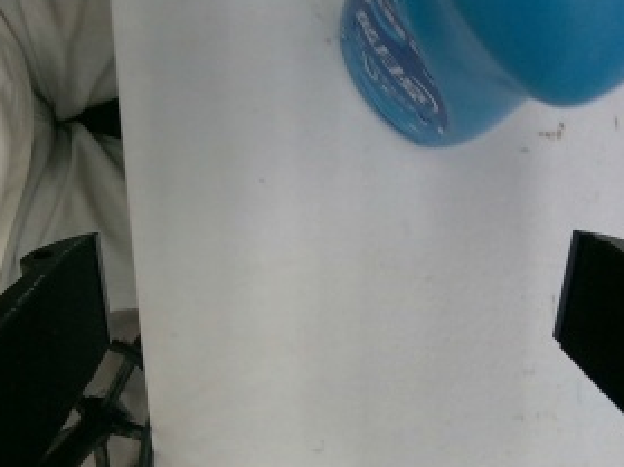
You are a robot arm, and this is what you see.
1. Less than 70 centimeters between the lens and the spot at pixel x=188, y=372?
yes
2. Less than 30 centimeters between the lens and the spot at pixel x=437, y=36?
yes
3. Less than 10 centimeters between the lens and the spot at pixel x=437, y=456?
no
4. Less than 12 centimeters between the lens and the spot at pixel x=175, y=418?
no
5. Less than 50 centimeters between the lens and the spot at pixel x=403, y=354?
yes
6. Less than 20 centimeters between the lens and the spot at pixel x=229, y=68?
no
